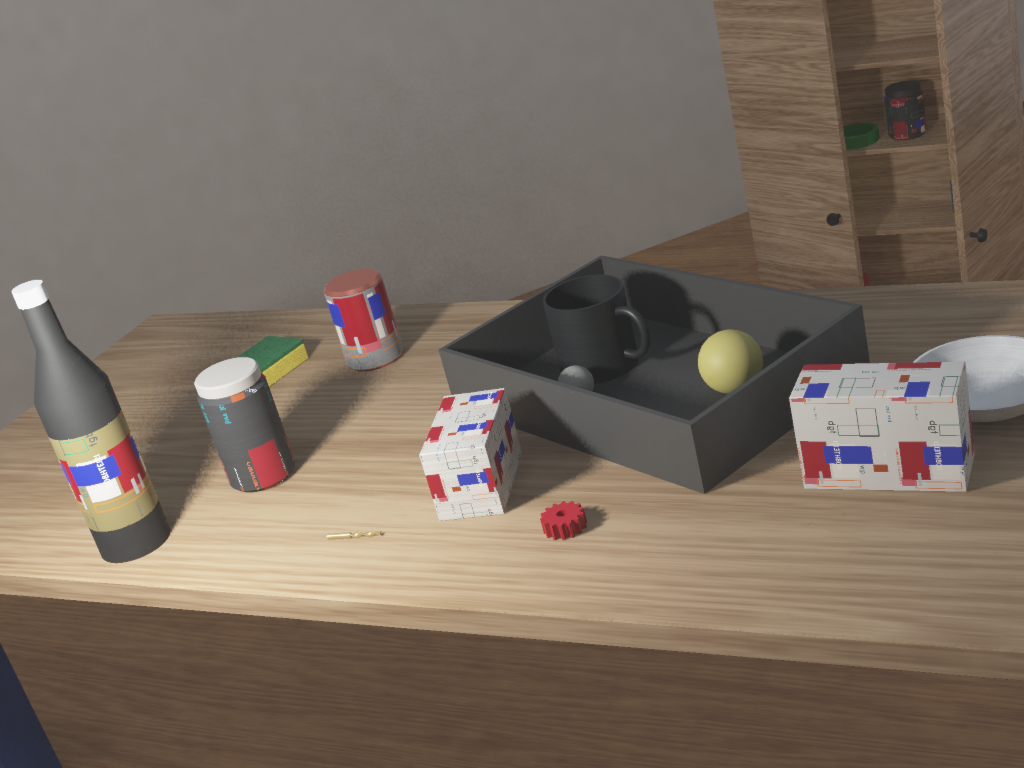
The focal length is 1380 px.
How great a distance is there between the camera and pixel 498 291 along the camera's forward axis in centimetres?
409.9

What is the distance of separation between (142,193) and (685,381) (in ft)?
8.210

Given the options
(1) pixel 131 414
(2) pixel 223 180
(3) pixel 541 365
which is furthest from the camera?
(2) pixel 223 180

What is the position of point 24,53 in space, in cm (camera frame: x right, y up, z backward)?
(-121.1, 82.1, -343.0)

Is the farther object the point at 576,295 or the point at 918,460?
the point at 576,295

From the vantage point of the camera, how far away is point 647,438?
1316mm

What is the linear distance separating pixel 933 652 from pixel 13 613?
8.533 feet

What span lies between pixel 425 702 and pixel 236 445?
3.899 ft

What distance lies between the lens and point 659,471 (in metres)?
1.327

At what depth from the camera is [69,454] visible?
1377mm

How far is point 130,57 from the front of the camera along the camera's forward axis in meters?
3.518

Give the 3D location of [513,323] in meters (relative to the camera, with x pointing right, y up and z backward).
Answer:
(0.002, 0.070, -1.593)

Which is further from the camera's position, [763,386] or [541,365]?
[541,365]

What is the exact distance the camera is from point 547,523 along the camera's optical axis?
1.278 meters

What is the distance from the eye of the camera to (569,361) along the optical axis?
1.533 meters

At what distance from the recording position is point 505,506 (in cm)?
135.0

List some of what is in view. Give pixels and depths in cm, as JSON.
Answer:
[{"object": "bowl", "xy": [988, 373], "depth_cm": 134.7}]

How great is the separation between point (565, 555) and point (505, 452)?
161mm
